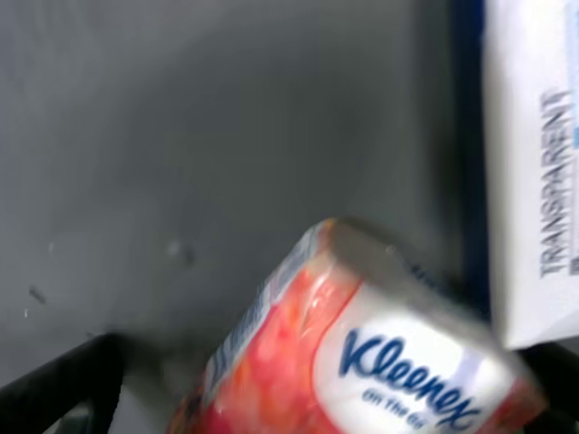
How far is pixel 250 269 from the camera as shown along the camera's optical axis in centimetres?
8.6

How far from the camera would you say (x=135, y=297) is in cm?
9.1

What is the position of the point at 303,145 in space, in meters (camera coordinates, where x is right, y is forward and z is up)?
(0.003, 0.075, 0.014)

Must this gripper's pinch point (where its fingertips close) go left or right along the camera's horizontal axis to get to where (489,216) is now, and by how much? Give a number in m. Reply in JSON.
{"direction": "right", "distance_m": 0.027}

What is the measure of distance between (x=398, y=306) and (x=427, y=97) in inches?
1.48

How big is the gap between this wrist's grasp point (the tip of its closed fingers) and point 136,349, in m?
0.043

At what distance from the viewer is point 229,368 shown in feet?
0.236

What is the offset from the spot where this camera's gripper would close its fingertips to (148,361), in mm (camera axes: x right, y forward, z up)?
(-41, 3, -1)

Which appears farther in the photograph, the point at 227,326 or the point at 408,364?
the point at 227,326

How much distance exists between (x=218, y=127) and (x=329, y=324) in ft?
0.137

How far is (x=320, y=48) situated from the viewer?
6.8cm

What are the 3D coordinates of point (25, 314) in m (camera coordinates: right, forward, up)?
(-0.061, 0.095, -0.023)

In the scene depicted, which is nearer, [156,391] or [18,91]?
[18,91]

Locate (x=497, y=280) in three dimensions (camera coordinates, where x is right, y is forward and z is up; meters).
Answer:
(0.036, 0.066, -0.011)

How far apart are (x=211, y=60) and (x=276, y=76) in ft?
0.039

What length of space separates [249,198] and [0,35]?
52mm

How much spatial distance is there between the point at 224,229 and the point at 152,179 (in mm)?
17

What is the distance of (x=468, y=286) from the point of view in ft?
0.272

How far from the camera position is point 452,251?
0.080 meters

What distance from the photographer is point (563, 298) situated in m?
0.064

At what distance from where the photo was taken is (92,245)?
0.087 metres

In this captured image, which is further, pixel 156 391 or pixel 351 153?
pixel 156 391

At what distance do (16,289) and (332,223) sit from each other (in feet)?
0.242

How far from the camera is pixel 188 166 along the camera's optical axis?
79 mm
